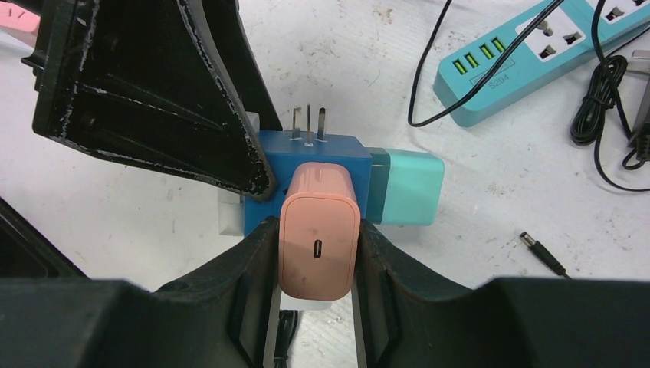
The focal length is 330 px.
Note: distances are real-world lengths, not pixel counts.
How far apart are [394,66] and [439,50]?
1.55 inches

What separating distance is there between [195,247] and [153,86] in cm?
20.4

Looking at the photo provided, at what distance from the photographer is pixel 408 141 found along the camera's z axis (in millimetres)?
271

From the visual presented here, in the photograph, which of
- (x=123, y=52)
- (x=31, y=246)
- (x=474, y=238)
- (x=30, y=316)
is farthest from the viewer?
(x=31, y=246)

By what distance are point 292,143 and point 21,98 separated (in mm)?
407

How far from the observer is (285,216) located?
112mm

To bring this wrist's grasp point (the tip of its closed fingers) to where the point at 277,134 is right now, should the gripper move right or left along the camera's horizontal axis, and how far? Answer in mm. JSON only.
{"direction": "left", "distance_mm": 21}

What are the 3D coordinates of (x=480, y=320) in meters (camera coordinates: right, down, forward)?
(0.018, 0.015, 0.037)

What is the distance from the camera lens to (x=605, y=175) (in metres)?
0.234

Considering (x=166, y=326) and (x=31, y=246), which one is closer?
(x=166, y=326)

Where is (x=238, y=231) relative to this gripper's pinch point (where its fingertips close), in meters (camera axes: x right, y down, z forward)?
(-0.041, 0.007, 0.025)

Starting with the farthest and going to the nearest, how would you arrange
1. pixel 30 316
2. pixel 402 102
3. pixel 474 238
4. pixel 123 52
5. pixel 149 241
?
pixel 149 241 → pixel 402 102 → pixel 474 238 → pixel 123 52 → pixel 30 316

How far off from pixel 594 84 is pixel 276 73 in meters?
0.250

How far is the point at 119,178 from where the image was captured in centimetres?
32.8

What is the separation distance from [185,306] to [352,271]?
3.17 inches

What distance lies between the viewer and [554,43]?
0.231 meters

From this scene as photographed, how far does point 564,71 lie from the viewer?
9.71 inches

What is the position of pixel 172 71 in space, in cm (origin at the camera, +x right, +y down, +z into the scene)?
(-5.4, -4.0, 11.8)

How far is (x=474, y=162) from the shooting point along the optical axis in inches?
10.07

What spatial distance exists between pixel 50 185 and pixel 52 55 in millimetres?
321

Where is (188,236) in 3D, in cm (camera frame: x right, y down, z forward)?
(-12.0, 4.8, 29.8)

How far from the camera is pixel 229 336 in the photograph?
0.209 ft

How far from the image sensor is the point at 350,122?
11.22 inches

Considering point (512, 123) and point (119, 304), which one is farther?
point (512, 123)

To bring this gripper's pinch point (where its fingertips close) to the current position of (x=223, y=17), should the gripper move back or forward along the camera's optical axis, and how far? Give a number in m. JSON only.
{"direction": "forward", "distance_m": 0.035}

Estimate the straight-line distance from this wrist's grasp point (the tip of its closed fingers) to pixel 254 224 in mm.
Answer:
32

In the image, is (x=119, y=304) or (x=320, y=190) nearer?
(x=119, y=304)
